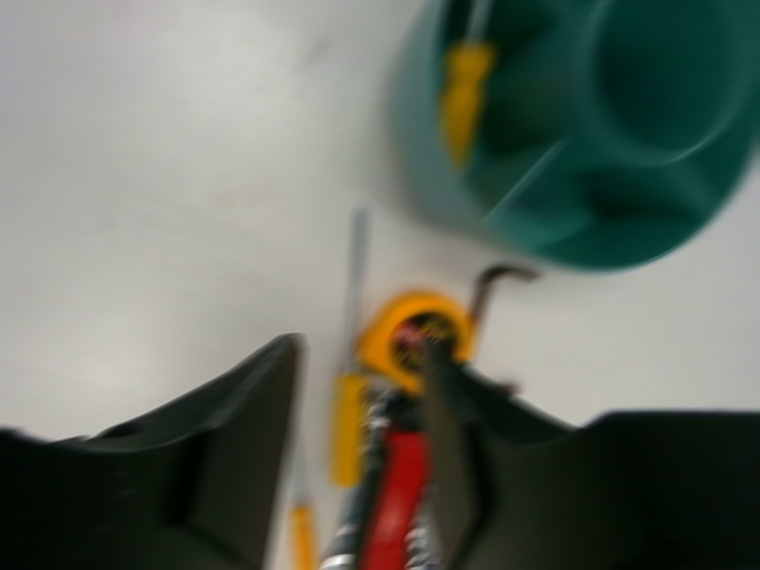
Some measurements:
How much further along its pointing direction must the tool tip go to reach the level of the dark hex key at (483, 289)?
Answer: 3.8 in
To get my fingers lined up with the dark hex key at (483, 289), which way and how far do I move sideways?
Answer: right: 2.8 in
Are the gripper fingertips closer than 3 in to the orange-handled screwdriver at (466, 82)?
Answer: no
